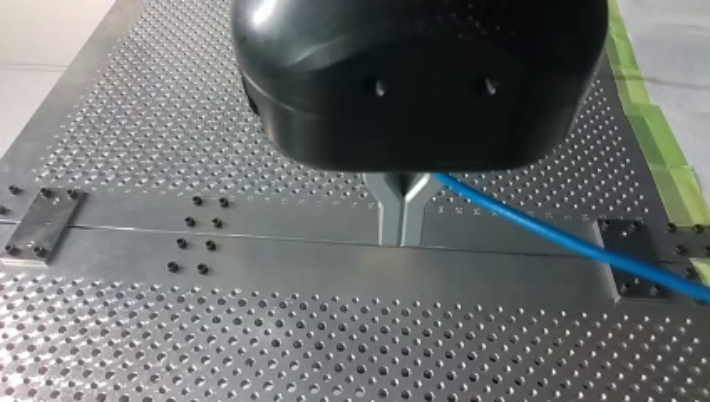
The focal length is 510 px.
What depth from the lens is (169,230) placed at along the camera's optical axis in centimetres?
55.1

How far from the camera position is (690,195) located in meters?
0.593

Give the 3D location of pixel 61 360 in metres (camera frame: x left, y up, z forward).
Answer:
(0.269, -0.129, 0.458)

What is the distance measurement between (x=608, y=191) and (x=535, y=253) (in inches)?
5.42

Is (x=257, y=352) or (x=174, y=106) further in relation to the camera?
(x=174, y=106)

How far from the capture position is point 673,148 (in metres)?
0.646

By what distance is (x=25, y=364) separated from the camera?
45.4cm

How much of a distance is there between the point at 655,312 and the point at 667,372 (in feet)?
0.204

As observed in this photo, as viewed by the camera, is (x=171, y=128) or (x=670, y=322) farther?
(x=171, y=128)

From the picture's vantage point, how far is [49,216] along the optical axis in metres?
0.555

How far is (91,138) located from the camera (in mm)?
642

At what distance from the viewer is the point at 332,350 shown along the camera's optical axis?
18.31 inches

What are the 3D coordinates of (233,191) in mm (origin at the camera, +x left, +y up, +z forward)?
(147, 29, 589)

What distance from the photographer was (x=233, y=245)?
539mm

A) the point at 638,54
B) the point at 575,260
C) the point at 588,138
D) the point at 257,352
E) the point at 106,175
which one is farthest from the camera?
the point at 638,54

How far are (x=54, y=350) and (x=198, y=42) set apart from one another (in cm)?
50.5

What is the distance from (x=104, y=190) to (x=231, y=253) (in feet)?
0.597
